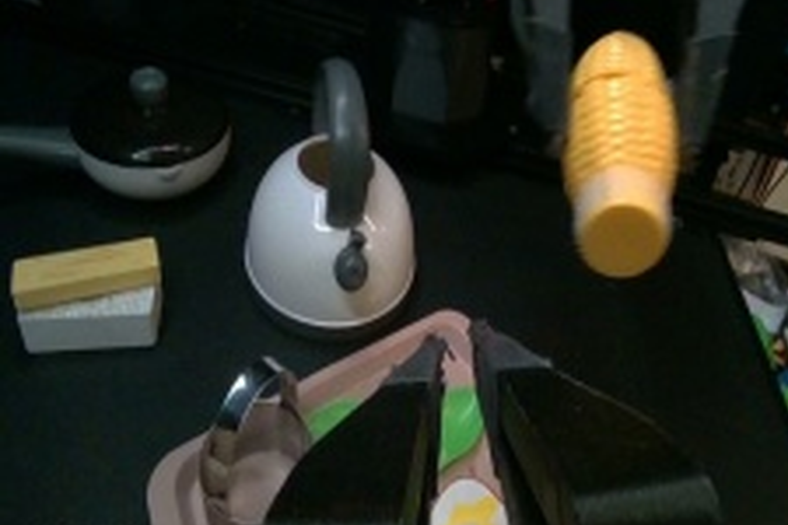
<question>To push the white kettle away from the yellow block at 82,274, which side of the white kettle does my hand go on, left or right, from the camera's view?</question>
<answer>Left</answer>
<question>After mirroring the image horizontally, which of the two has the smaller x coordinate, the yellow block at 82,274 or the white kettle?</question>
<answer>The white kettle</answer>
